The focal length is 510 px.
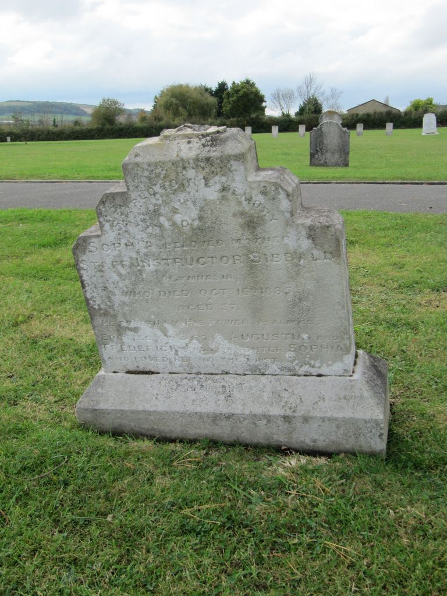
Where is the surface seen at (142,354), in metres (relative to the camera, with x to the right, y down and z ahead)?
(-0.52, 0.36, 3.31)

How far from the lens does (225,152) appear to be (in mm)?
2717

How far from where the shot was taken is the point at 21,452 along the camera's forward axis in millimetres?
2992

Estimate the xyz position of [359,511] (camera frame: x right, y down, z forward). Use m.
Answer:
(0.66, 1.03, 2.47)

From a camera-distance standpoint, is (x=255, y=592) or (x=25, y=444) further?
(x=25, y=444)

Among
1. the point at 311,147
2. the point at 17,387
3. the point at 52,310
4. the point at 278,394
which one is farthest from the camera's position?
the point at 311,147

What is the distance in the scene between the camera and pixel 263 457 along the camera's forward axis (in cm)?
300

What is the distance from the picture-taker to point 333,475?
275cm

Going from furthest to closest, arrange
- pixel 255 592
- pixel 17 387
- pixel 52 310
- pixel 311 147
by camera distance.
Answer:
pixel 311 147, pixel 52 310, pixel 17 387, pixel 255 592

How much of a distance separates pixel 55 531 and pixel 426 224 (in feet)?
21.8

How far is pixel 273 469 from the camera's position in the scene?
9.32ft

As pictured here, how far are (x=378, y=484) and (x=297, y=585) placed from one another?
0.74 meters

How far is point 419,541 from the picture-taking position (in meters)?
2.29

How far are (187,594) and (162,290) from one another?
1629 mm

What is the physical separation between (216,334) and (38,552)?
1482mm

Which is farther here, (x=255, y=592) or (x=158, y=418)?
(x=158, y=418)

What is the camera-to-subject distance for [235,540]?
2387 mm

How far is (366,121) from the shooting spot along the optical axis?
159 ft

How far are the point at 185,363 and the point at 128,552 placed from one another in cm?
119

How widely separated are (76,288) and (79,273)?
2.71 m

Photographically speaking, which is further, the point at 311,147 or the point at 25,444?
the point at 311,147

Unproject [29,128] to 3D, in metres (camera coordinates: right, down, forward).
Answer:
(-19.68, -17.15, 51.94)

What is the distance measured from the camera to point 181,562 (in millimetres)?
2297
